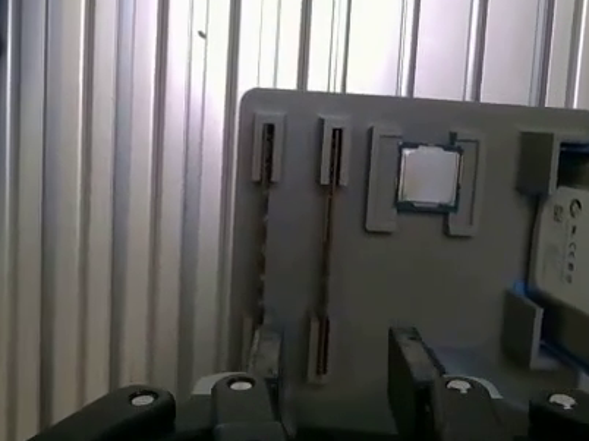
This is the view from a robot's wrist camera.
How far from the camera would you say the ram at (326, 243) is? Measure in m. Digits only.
0.326
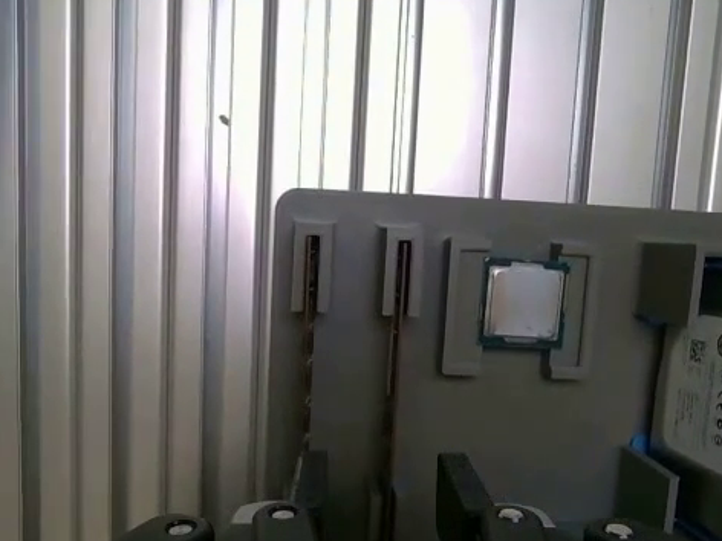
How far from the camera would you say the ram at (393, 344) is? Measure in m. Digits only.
0.256
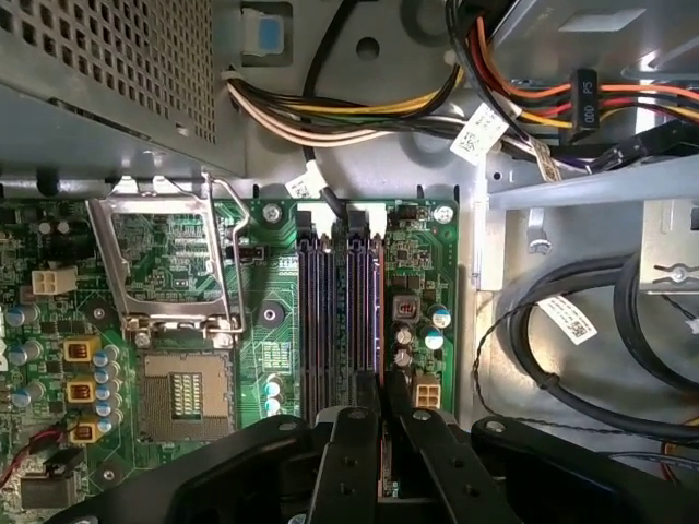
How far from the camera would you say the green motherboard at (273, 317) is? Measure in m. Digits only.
0.186
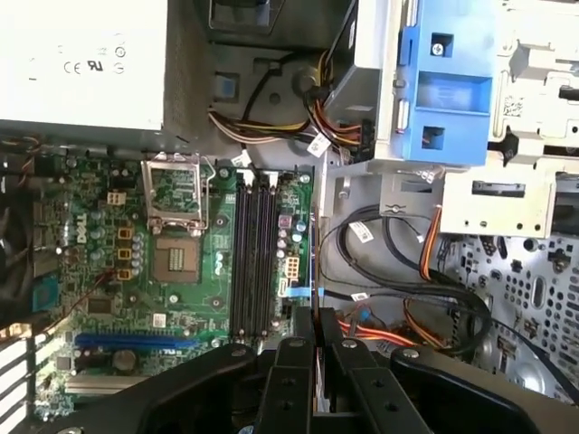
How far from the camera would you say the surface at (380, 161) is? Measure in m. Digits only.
0.183
